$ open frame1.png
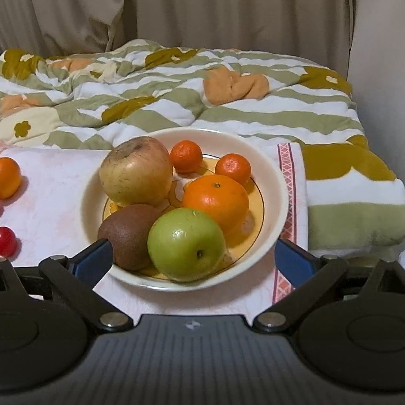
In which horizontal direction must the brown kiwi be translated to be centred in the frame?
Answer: right
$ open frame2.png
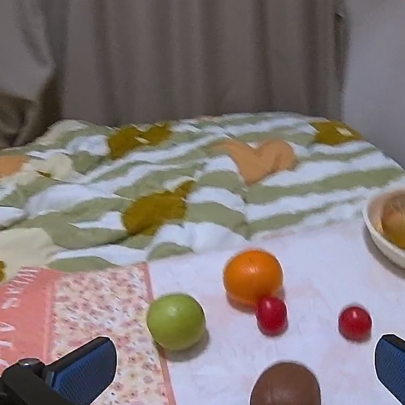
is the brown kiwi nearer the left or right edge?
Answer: right
